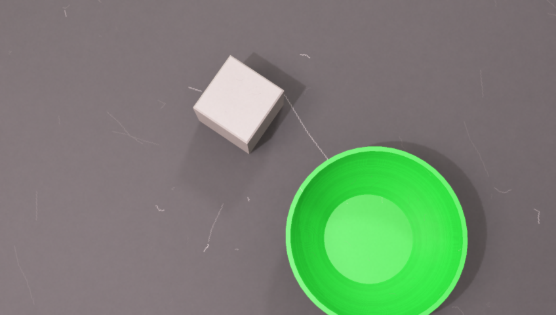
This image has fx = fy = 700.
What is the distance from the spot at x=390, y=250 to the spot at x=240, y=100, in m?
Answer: 0.17
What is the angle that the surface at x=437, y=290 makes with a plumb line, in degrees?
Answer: 22
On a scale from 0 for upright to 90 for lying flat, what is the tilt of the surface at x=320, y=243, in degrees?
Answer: 43
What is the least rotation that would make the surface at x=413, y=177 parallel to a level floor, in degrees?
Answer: 59
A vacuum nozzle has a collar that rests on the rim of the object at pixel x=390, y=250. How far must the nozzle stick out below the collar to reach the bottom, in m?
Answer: 0.05
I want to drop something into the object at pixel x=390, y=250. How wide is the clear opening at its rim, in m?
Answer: 0.13
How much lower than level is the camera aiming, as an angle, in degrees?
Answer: 81
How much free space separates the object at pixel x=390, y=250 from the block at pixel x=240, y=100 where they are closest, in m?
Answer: 0.05
